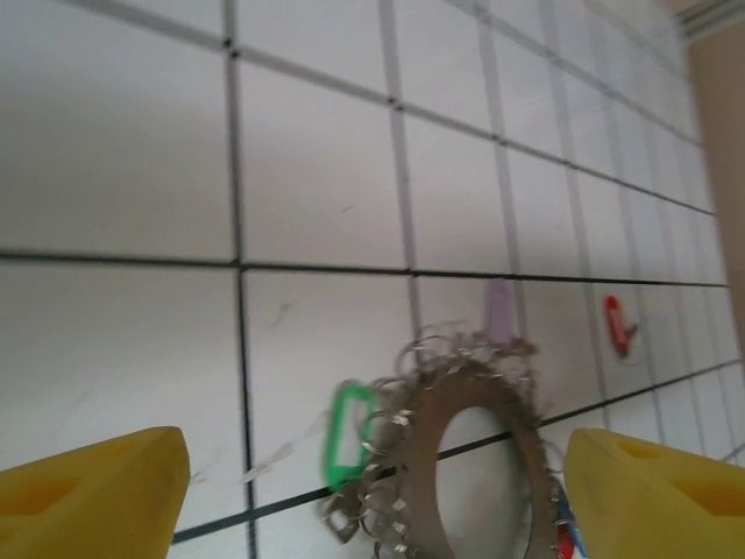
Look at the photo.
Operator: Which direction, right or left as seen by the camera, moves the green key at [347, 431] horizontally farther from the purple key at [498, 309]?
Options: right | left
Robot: left
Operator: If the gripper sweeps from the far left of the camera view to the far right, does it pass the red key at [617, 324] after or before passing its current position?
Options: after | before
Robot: after
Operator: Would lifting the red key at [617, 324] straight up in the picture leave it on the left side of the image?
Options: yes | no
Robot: no
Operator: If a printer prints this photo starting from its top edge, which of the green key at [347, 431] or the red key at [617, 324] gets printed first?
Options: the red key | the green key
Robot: the red key
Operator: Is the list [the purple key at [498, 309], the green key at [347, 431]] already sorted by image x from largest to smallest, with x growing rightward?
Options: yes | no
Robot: yes
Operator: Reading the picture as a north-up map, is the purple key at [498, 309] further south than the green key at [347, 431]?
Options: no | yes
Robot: no
